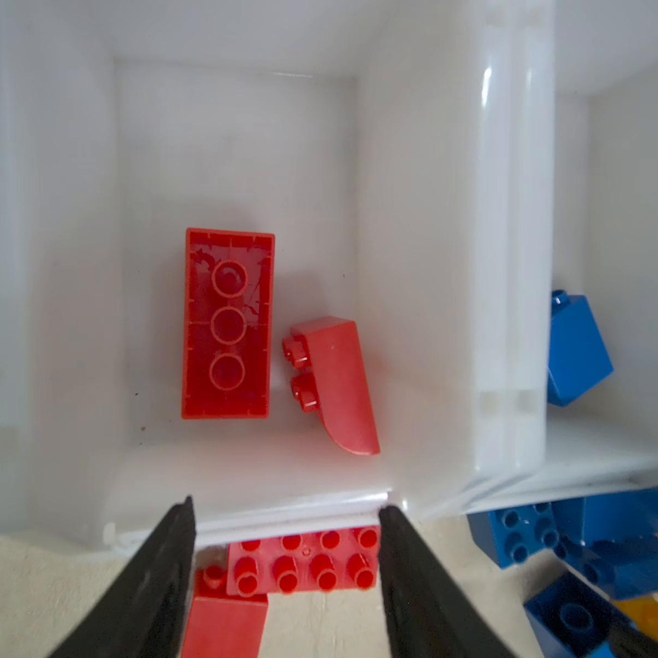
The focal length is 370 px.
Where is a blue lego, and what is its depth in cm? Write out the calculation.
Position in the image: (578, 357)
Edge pixels: (579, 396), (583, 296)
Apparent size = sqrt((583 - 579)^2 + (396 - 296)^2) = 100 px
Actual size: about 4.4 cm
Depth = focal length * actual size / apparent size = 370 * 4.4 / 100 = 16.3 cm
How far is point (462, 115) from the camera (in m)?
0.095
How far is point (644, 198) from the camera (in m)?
0.163
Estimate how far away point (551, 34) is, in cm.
9.3
